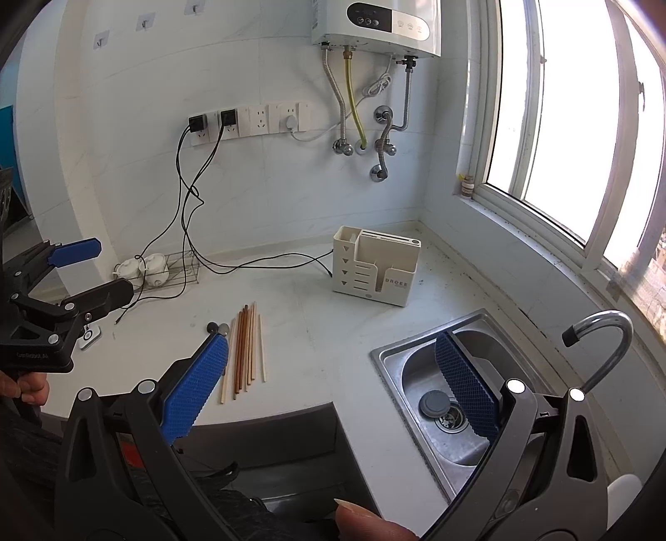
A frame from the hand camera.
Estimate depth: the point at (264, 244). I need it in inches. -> The point at (264, 244) sits about 33.8 inches away.
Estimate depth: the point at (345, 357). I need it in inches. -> The point at (345, 357) sits about 21.0 inches away.
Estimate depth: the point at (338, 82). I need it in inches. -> The point at (338, 82) sits about 24.1 inches away.
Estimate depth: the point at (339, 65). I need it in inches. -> The point at (339, 65) sits about 22.8 inches away.
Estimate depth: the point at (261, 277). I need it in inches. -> The point at (261, 277) sits about 30.1 inches away.
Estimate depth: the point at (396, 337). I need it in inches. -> The point at (396, 337) sits about 22.8 inches away.
